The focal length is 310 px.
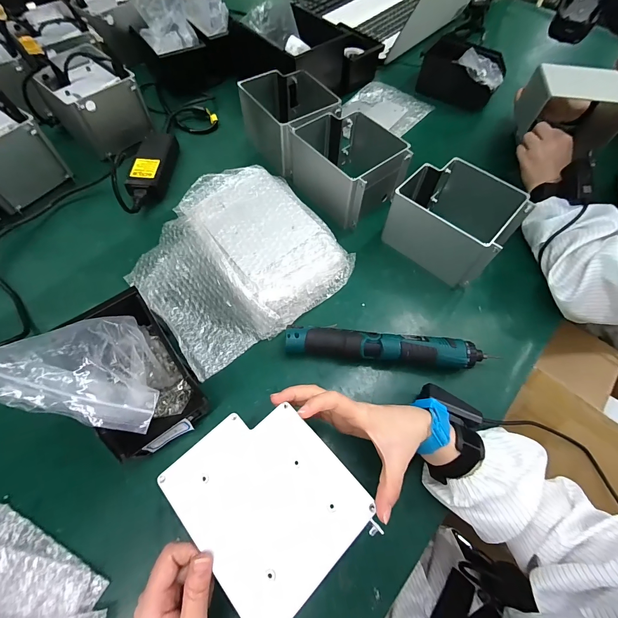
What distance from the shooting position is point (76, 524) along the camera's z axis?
0.336 metres

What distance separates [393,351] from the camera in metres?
0.402

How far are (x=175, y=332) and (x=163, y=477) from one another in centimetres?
20.8

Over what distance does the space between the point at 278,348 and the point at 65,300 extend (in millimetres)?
322

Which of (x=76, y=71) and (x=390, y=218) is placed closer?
(x=390, y=218)

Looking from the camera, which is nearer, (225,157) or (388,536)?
(388,536)

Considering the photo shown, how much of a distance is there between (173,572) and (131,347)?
0.637ft

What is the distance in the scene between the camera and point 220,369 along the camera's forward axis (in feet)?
1.370

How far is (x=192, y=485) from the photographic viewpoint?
10.51 inches

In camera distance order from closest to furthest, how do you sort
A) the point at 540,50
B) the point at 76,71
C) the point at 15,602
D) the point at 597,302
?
the point at 15,602 → the point at 597,302 → the point at 76,71 → the point at 540,50

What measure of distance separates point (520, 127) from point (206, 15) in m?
0.672

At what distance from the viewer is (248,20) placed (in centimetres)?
63.7

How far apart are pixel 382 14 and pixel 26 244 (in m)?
1.090

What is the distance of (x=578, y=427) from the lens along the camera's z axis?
0.420 meters

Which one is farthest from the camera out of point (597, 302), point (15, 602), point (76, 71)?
point (76, 71)

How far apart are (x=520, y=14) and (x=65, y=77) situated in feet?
4.060

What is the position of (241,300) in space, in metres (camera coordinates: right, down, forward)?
(-0.089, -0.011, 0.413)

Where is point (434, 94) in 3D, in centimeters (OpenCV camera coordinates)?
(28.1, -48.0, 69.9)

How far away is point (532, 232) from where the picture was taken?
0.498 metres

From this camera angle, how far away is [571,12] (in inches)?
15.41

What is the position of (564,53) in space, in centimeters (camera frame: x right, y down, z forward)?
(69.9, -69.8, 85.5)

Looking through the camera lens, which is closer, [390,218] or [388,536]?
[388,536]

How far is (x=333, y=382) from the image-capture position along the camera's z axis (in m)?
0.425
